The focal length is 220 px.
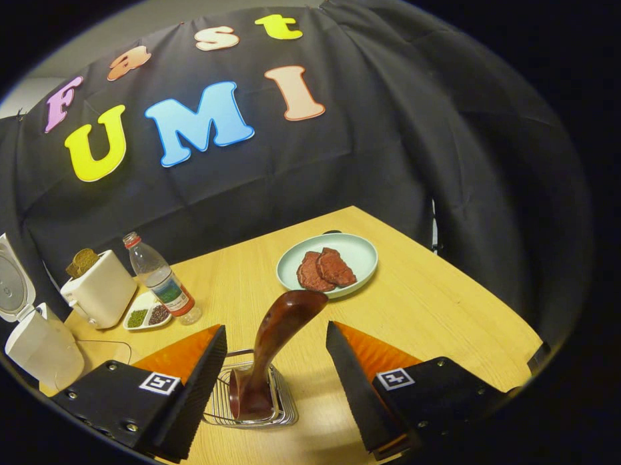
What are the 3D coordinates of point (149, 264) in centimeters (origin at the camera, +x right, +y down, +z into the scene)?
(-25.8, 5.9, 27.4)

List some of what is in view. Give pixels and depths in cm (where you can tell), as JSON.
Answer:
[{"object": "counter", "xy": [432, 300], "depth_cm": 27.3}, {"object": "wire chopstick holder", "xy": [279, 398]}]

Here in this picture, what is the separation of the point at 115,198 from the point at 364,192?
3.069 ft

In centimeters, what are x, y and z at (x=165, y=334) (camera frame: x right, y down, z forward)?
(-27.0, 22.8, 30.0)

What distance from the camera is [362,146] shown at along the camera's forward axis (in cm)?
70.5

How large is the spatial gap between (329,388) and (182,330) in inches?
11.59

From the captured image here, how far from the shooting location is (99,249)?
1.841ft

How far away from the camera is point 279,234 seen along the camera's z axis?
630mm

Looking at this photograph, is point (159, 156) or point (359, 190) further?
point (359, 190)

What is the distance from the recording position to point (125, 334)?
0.293 meters

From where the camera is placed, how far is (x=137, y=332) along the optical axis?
0.305 m

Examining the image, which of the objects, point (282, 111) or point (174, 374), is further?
point (282, 111)

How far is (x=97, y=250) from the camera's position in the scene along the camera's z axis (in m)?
0.558

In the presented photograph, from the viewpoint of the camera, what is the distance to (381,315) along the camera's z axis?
27.8 cm

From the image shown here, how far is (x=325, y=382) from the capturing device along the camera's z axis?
0.646 ft

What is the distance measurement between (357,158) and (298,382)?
2.491 feet

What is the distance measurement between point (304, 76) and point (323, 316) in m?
0.836

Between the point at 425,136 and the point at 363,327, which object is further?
the point at 425,136
